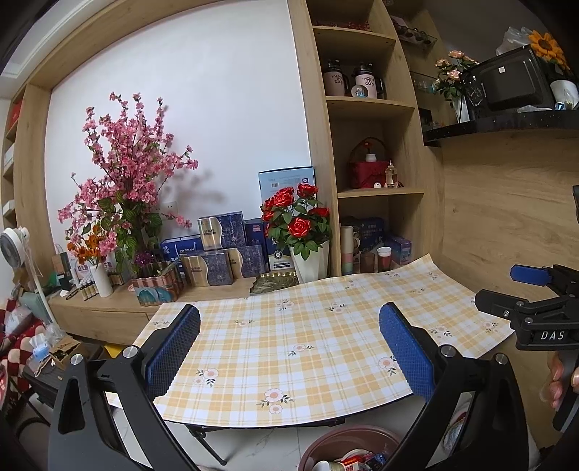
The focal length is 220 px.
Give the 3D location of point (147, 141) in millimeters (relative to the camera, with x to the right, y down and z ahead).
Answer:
(-783, -552, 968)

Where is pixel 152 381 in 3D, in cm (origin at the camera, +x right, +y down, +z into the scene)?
(-5.0, 5.2, 6.0)

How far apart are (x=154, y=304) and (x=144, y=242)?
16.75 inches

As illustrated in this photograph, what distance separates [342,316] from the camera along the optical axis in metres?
0.651

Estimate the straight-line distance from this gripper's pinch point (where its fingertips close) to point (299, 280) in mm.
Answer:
837

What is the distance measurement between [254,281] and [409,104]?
108.5 centimetres

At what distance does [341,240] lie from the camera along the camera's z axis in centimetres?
89.7

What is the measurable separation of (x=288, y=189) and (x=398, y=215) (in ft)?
2.011

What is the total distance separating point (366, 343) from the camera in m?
0.517

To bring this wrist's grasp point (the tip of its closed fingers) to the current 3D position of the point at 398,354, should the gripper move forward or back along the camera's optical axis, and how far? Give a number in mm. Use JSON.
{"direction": "back", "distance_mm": 45}

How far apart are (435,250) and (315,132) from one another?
0.777 meters

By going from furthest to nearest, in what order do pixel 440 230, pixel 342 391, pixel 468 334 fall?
pixel 440 230 > pixel 468 334 > pixel 342 391

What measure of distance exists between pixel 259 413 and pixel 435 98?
5.811 feet

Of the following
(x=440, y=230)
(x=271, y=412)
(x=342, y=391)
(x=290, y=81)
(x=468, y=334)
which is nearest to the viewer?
(x=271, y=412)

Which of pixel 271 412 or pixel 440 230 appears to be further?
pixel 440 230

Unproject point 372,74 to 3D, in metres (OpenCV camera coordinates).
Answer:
(0.429, -0.841, 0.832)

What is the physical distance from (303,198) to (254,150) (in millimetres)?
439

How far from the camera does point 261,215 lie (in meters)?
1.171

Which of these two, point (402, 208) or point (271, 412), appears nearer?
point (271, 412)

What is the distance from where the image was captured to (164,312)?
0.750 m

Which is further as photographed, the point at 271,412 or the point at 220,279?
the point at 220,279

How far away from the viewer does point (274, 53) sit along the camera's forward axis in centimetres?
92.5

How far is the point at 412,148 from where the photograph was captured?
82.6cm

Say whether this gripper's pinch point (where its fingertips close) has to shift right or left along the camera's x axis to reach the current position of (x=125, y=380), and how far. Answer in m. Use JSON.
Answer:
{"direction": "left", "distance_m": 0.055}

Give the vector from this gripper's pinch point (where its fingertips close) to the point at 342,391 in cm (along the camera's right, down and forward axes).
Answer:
(11.5, 28.2, 25.2)

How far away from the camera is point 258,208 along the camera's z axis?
116.2 centimetres

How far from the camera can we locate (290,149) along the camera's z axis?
1089 mm
